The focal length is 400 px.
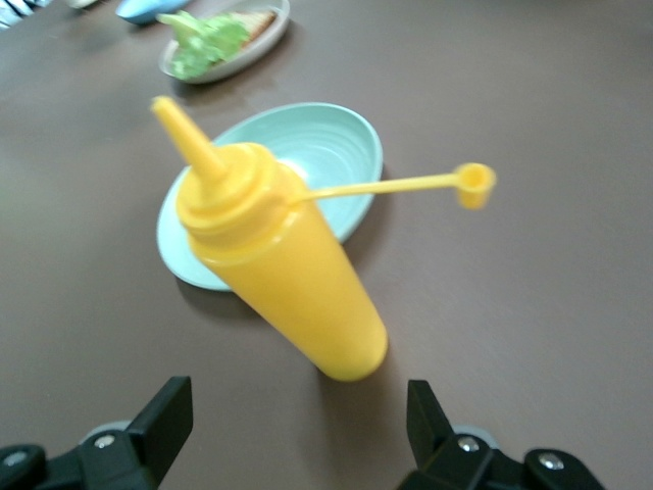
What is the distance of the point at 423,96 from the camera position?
35.9 centimetres

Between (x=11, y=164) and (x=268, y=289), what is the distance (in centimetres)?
66.9

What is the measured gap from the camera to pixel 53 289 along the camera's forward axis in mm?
378

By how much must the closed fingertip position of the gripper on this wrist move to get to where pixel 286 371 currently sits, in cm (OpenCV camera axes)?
(-1.6, 1.8, 8.3)

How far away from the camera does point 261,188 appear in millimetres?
117

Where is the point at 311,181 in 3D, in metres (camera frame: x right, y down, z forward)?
(-0.015, -0.055, 0.334)

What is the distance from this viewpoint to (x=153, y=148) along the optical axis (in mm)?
476

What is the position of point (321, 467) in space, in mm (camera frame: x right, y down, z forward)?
(-4, 116, 207)

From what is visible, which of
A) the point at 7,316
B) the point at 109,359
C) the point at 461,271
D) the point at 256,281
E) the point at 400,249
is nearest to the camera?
the point at 256,281

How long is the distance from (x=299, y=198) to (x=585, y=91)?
0.29 m

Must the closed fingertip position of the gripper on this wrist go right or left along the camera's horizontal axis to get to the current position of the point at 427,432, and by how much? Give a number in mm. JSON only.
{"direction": "right", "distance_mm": 40}

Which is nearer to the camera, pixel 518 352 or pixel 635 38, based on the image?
pixel 518 352

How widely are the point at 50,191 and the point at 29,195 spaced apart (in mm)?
40

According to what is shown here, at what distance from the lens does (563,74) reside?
316 mm

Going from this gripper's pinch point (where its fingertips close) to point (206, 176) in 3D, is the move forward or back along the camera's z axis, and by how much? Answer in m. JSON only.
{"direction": "back", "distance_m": 0.044}

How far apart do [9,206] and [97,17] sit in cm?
71.1

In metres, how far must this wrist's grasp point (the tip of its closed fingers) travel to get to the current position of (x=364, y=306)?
0.05

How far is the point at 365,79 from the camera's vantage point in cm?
40.7

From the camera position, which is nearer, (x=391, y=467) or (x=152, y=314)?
(x=391, y=467)

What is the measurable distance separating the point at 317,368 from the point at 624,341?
16.3cm

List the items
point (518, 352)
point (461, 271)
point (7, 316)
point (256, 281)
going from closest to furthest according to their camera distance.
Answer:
point (256, 281), point (518, 352), point (461, 271), point (7, 316)

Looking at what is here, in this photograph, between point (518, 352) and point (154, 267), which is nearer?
point (518, 352)

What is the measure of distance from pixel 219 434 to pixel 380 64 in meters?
0.37

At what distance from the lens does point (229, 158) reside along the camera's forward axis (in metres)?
0.13

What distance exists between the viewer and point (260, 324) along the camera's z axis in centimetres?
27.3

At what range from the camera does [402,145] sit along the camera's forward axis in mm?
330

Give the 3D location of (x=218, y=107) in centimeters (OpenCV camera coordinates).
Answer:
(-13.4, -16.9, 47.9)
